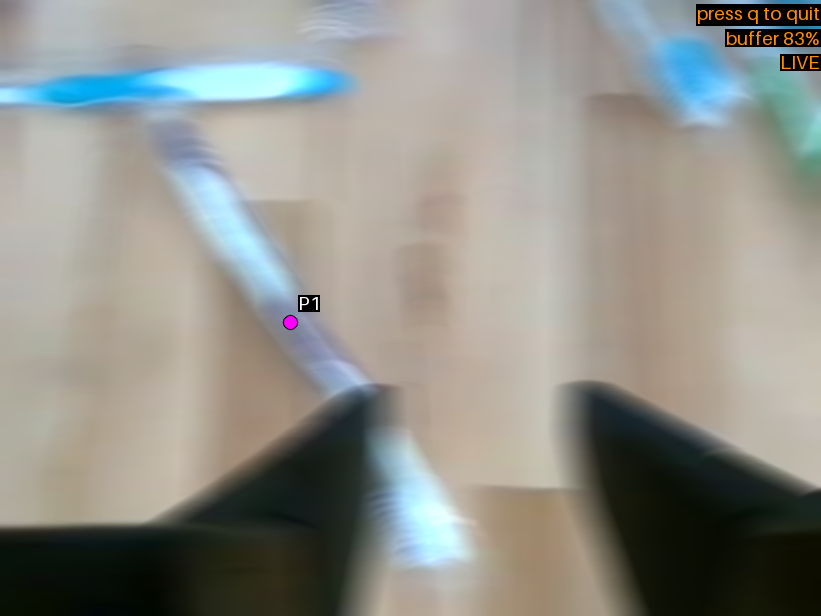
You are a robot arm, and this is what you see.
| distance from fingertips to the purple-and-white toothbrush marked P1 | 4.3 in |
